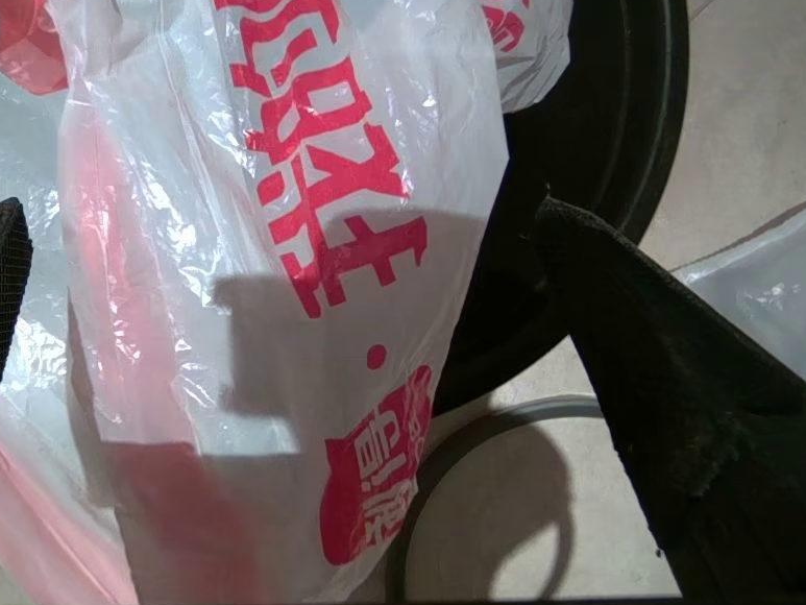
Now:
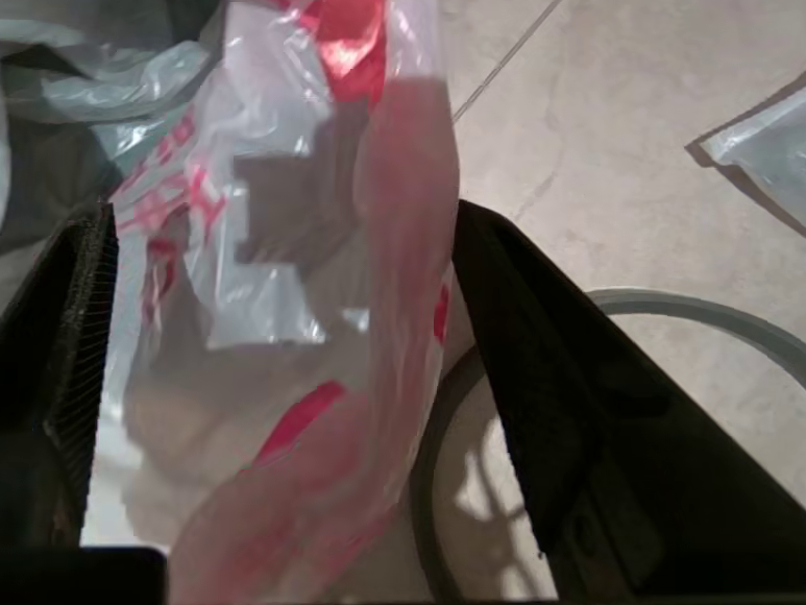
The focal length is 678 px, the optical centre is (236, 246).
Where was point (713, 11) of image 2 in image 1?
[684, 169]
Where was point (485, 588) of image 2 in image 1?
out of view
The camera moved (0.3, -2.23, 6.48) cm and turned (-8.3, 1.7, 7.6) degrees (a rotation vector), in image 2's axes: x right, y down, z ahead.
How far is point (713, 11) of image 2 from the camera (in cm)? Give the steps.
Same point in image 1: (684, 169)
Lens distortion: small
Without the rotation = (684, 169) rotated by (8.3, -1.7, -7.6) degrees = (649, 11)
Parallax in x = 649 - 713 = -64 px
Pixels from centre = 649 - 236 = 413 px
Depth = (focal length * move right - pixels from centre * move ahead) / parallax = (678 * 0.3 - 413 * 6.48) / (-64) = (203.4 - 2676.24) / (-64) = -2472.84 / (-64) = 38.6 cm
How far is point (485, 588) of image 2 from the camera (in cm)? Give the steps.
Same point in image 1: out of view, so can't triangulate
Depth by eye ≈ 41.3 cm
